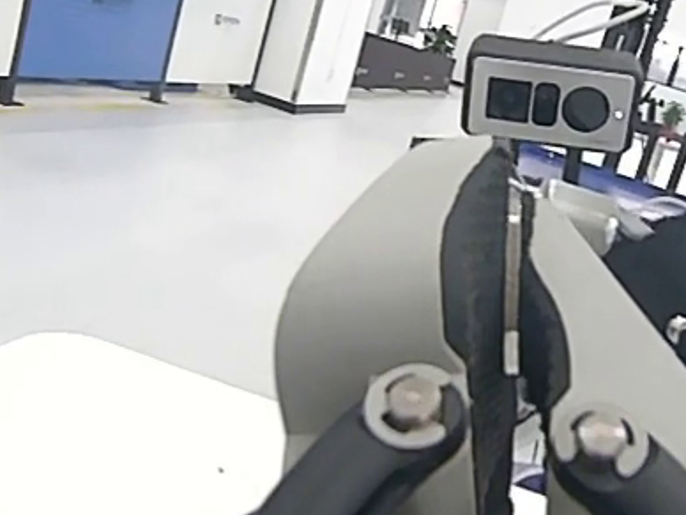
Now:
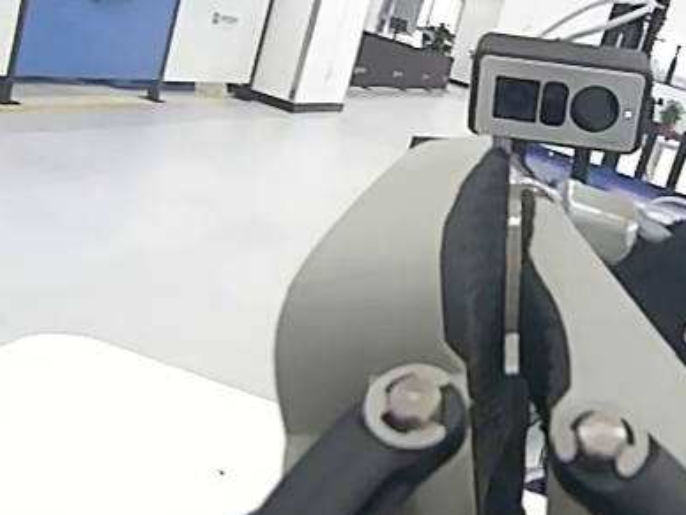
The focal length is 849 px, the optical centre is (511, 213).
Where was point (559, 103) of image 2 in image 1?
[551, 104]
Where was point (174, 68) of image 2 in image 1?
[176, 69]
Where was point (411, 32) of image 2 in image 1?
[412, 34]
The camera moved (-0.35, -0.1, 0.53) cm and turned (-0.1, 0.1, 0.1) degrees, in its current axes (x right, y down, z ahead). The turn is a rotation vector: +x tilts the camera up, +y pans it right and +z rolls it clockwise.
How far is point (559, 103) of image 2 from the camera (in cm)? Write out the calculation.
Match in image 1: (551, 104)
Lens distortion: small
Corrected for the turn = (551, 104) rotated by (0.1, -0.1, -0.1) degrees = (549, 102)
Parallax in x = 549 - 559 = -10 px
Pixels from centre = 549 - 511 = 38 px
Depth = (focal length * move right - pixels from centre * move ahead) / parallax = (849 * (-0.35) - 38 * 0.53) / (-10) = (-297.15 - 20.14) / (-10) = -317.29 / (-10) = 31.7 cm
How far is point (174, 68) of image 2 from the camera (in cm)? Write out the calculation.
Match in image 1: (176, 69)
Lens distortion: small
Corrected for the turn = (176, 69) rotated by (0.1, -0.1, -0.1) degrees = (174, 68)
Parallax in x = 174 - 174 = 0 px, too small to triangulate
Depth by eye: about 518.6 cm
